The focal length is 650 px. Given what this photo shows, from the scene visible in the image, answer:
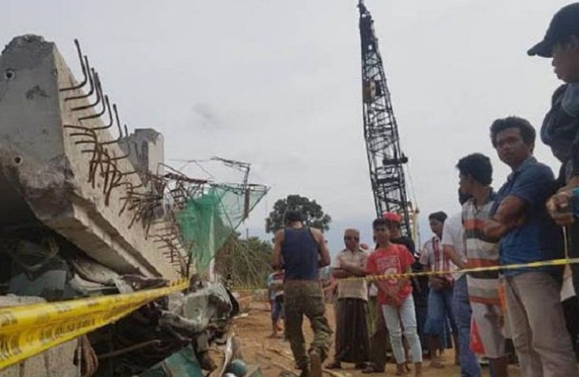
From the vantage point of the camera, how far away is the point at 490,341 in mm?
3846

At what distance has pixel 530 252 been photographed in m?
3.01

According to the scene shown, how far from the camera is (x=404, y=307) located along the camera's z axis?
599 cm

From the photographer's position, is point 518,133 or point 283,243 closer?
point 518,133

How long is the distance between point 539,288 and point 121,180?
8.65 ft

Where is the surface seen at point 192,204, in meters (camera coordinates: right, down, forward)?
(-1.19, 0.20, 8.04)

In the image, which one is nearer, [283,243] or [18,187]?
[18,187]

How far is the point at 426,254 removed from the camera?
22.2ft

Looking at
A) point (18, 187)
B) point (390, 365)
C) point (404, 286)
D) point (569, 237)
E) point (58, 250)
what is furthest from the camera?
point (390, 365)

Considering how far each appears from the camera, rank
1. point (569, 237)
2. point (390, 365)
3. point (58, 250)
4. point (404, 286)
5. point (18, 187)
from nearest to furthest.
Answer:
point (569, 237) < point (18, 187) < point (58, 250) < point (404, 286) < point (390, 365)

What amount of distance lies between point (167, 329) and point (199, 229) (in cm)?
474

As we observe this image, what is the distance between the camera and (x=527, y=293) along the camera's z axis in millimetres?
2939

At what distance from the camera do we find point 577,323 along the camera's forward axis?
109 inches

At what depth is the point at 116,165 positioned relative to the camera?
3922 mm

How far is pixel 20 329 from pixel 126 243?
3.15 meters

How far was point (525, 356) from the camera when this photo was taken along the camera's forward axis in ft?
10.2

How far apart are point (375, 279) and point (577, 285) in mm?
3771

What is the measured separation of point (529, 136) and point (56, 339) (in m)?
2.64

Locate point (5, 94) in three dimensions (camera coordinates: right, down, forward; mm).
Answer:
(-1341, -444, 3076)

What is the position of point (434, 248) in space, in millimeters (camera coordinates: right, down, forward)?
(1493, 617, 6684)

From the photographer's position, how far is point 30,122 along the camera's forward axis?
3.05m

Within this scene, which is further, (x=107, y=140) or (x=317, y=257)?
(x=317, y=257)

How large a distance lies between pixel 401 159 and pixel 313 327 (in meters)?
27.5
